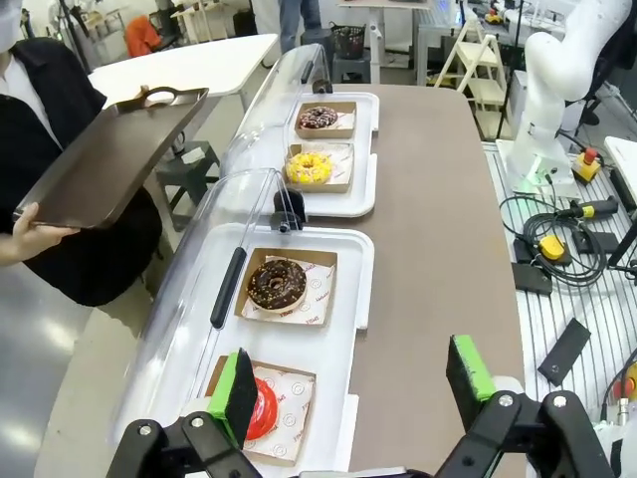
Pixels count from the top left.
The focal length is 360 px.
pixel (504, 346) or pixel (222, 425) nearer to camera
pixel (222, 425)
Camera-to-pixel (244, 67) range? [centimetres] Digits only.
121.0
Give me the range from the camera to pixel (233, 198). [centimetres] Digits only.
50.1
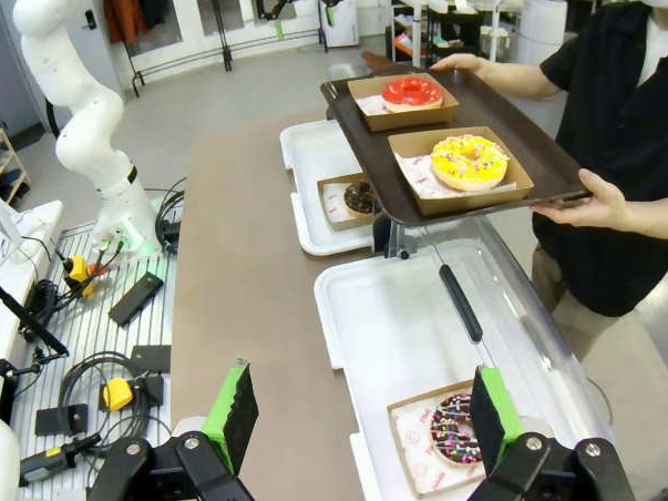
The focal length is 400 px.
pixel (453, 375) or pixel (158, 376) nearer to camera
pixel (453, 375)
Camera-to-pixel (170, 293) range? [centimetres] Digits only.
88.5
Give me the range from the camera to pixel (494, 194). [centimetres] Digits only.
42.6
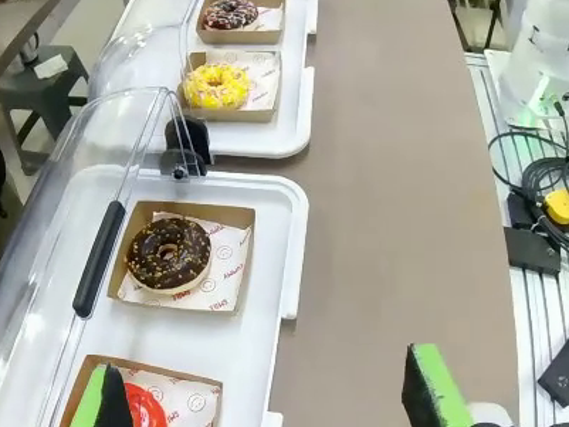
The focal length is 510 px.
pixel (165, 20) or pixel (463, 143) nearer to camera
pixel (165, 20)
Camera-to-pixel (566, 405) range? [centimetres] Digits only.
59.7
Give me the range from the camera to pixel (551, 14). [centimetres] Digits only.
77.5
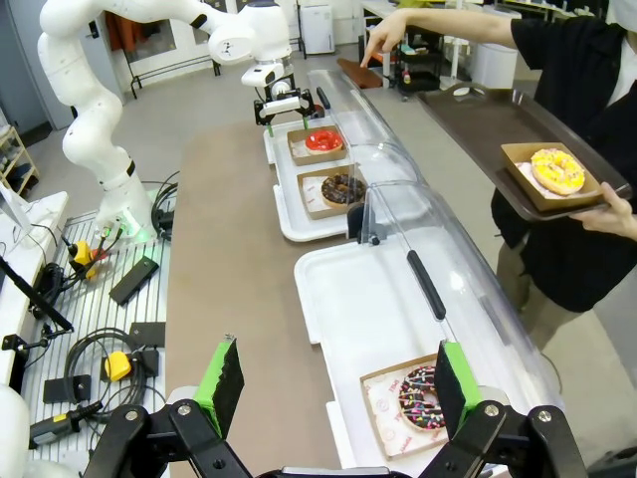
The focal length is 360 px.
pixel (339, 57) or pixel (85, 456) nearer to camera
pixel (85, 456)
Camera-to-pixel (181, 74) range? [centimetres] Digits only.
386.7
Give me the range from the camera to pixel (311, 338). [centimetres] Digits only.
54.4
